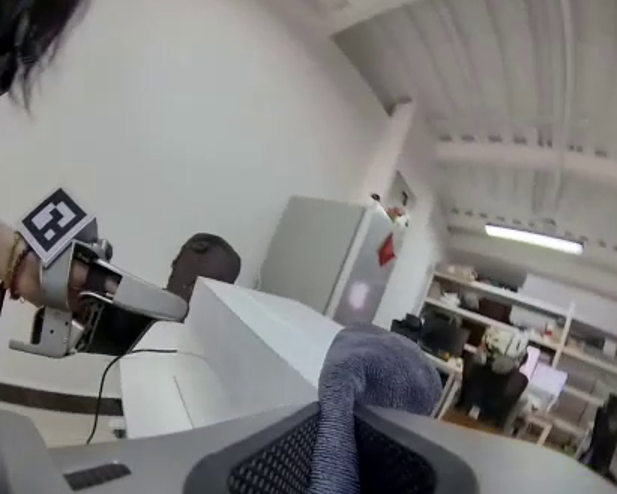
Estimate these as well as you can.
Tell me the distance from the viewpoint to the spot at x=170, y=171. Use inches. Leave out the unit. 38.9
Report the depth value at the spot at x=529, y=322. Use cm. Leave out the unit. 237.6
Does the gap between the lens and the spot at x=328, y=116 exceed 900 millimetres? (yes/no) Yes
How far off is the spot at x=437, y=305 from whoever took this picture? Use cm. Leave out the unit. 288.7
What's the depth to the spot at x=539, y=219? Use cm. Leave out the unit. 212.7
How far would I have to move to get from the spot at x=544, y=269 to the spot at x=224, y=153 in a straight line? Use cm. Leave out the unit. 404.3
